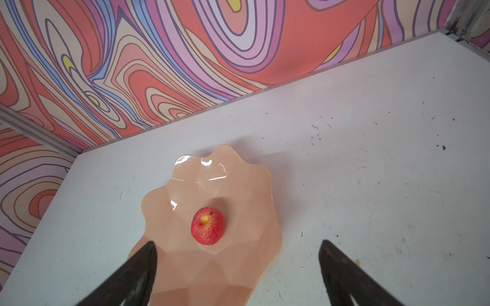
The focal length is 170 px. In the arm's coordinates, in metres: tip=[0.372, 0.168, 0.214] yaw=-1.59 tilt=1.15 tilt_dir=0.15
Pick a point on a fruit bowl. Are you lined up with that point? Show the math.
Fruit bowl: pixel (213, 274)
Spot straight below the gripper: (285, 273)
Error right in the picture ~ -0.108 m
Error up in the picture ~ 0.003 m
Picture right, in the arm's axes = (cos(yaw), sin(yaw)) = (cos(-1.59), sin(-1.59)) = (-0.019, -1.000)
Picture up, in the arm's axes = (-sin(yaw), cos(yaw)) = (1.000, -0.019)
Move = error right * picture right + error up * picture up = -0.108 * (-0.019, -1.000) + 0.003 * (1.000, -0.019) = (0.005, 0.108) m
Target = tip + move = (0.372, 0.168) + (0.005, 0.108) = (0.377, 0.276) m
Distance to move = sqrt(0.005**2 + 0.108**2) = 0.108 m
Lined up (within 0.02 m)? 0.108 >= 0.02, so no
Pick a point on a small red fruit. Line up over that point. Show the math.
Small red fruit: pixel (208, 224)
Spot straight below the gripper: (285, 273)
Error right in the picture ~ -0.104 m
Error up in the picture ~ 0.064 m
Picture right, in the arm's axes = (cos(yaw), sin(yaw)) = (cos(-1.59), sin(-1.59)) = (-0.019, -1.000)
Picture up, in the arm's axes = (-sin(yaw), cos(yaw)) = (1.000, -0.019)
Move = error right * picture right + error up * picture up = -0.104 * (-0.019, -1.000) + 0.064 * (1.000, -0.019) = (0.066, 0.103) m
Target = tip + move = (0.372, 0.168) + (0.066, 0.103) = (0.438, 0.271) m
Distance to move = sqrt(0.066**2 + 0.103**2) = 0.122 m
Lined up to begin with (within 0.02 m)? 0.122 >= 0.02, so no
